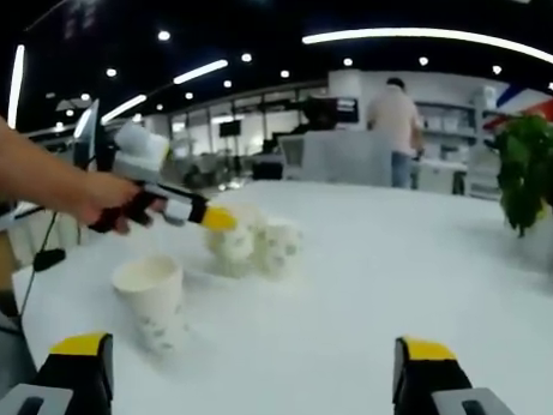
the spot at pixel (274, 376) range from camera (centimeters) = 19.7
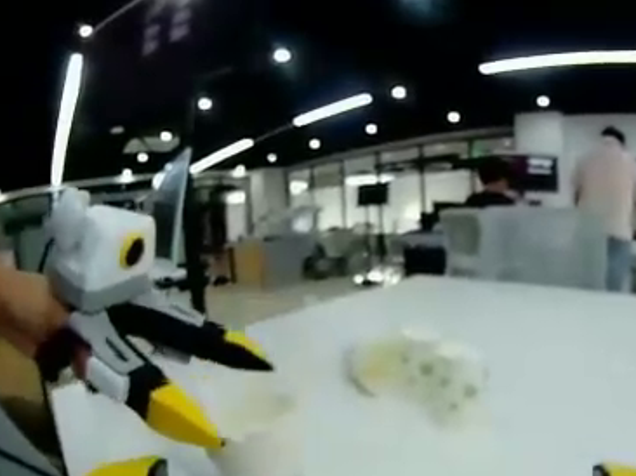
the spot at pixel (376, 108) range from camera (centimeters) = 582.2
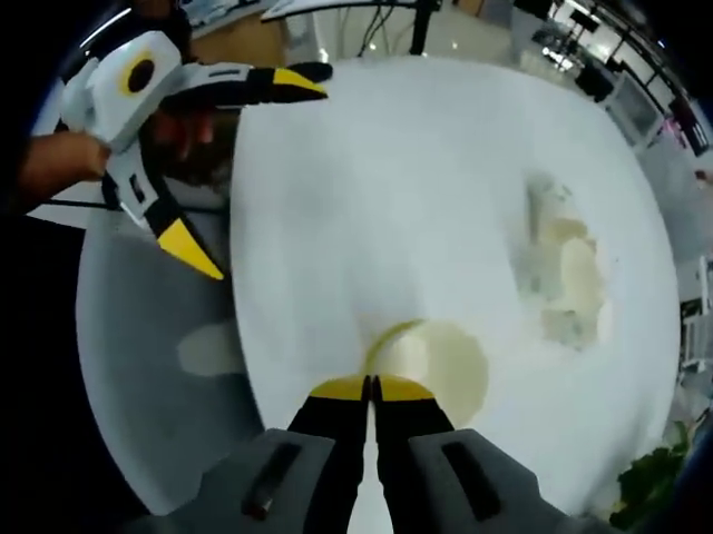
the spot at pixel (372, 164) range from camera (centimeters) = 26.4
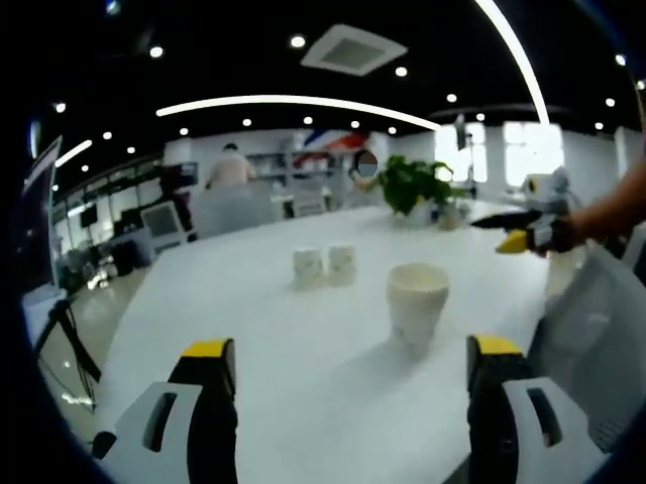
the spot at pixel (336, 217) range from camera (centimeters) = 118.2
